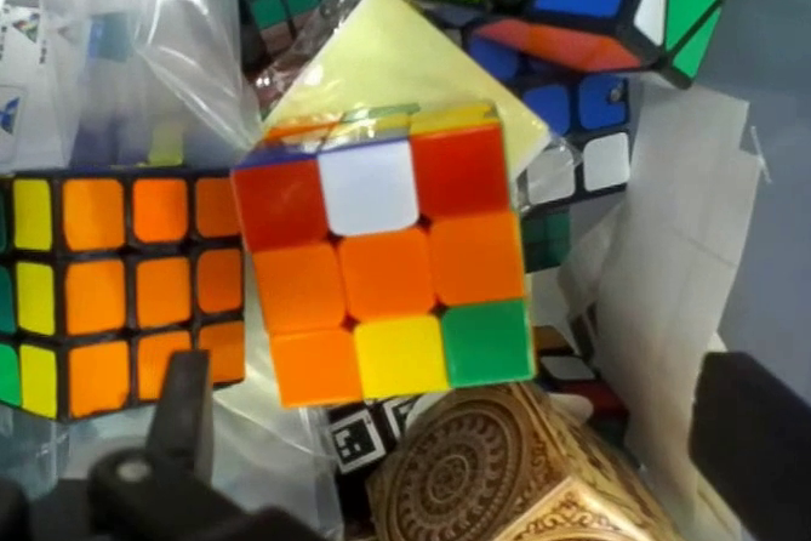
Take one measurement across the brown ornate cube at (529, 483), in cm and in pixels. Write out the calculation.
True size ~ 7.6 cm
Edges: (367, 485), (643, 483)
Apparent size = sqrt((643 - 367)**2 + (485 - 483)**2) = 276 px
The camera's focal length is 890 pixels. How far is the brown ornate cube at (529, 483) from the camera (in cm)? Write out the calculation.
Depth = focal length * true size / apparent size = 890 * 7.6 / 276 = 24.5 cm
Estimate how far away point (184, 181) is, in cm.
20.6
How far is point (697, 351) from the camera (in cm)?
24.0
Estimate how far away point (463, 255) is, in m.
0.184
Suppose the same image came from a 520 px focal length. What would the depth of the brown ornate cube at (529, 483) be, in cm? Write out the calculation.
Depth = focal length * true size / apparent size = 520 * 7.6 / 276 = 14.3 cm
